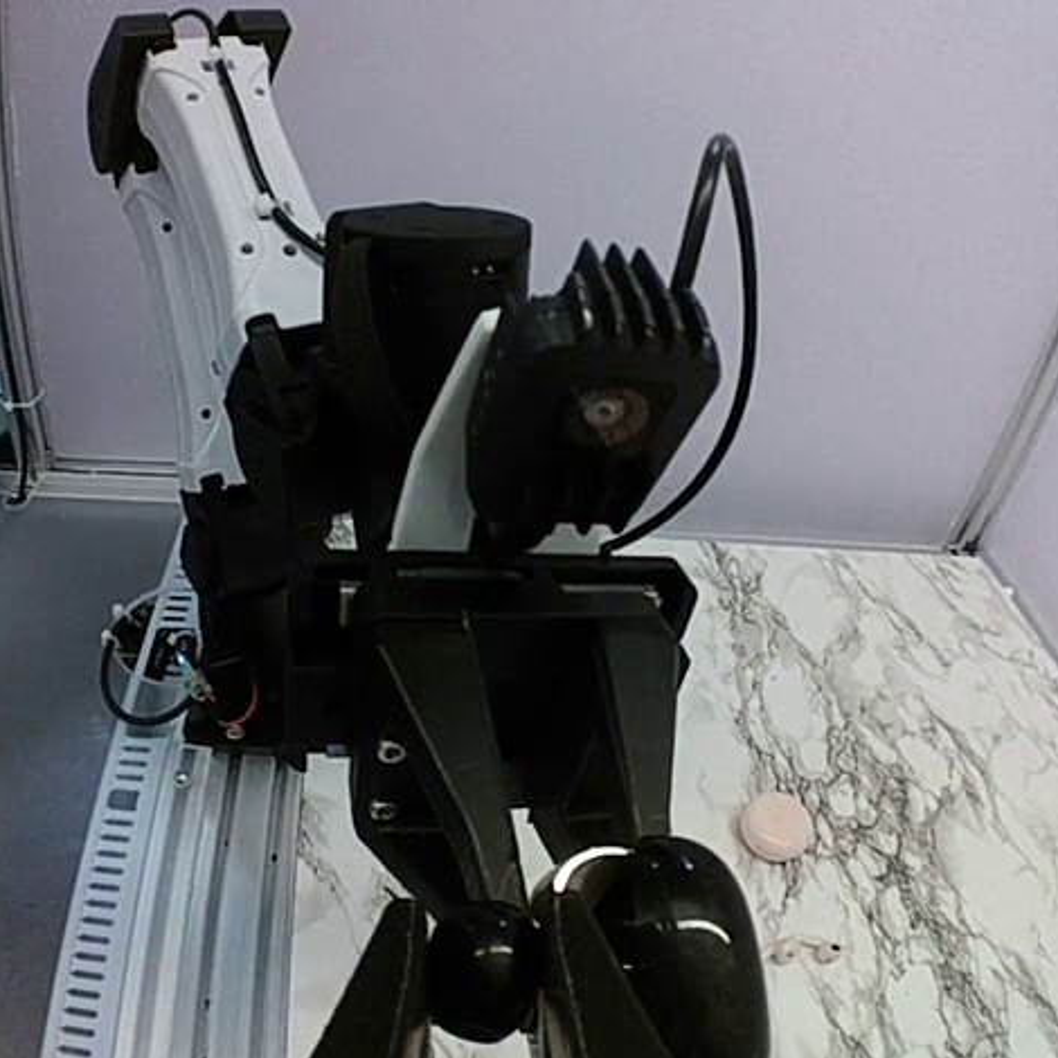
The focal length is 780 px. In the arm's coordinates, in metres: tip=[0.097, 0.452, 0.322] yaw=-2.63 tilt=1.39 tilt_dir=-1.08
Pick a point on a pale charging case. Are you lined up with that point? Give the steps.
Pale charging case: at (775, 827)
Where the gripper would land if it went straight down: (487, 928)
Error right in the image ≈ 0.230 m
Error up in the image ≈ 0.205 m
Image right, in the arm's axes = (cos(yaw), sin(yaw)) = (cos(-2.63), sin(-2.63)) = (-0.872, -0.490)
Image up, in the arm's axes = (-sin(yaw), cos(yaw)) = (0.490, -0.872)
Move = error right × image right + error up × image up = 0.230 × (-0.872, -0.490) + 0.205 × (0.490, -0.872) = (-0.100, -0.291) m
Goal = tip + move = (0.097, 0.452) + (-0.100, -0.291) = (-0.003, 0.161) m
Length of the move = √((-0.100)² + (-0.291)²) = 0.308 m
Lined up (within 0.02 m)? 0.308 ≥ 0.02, so no
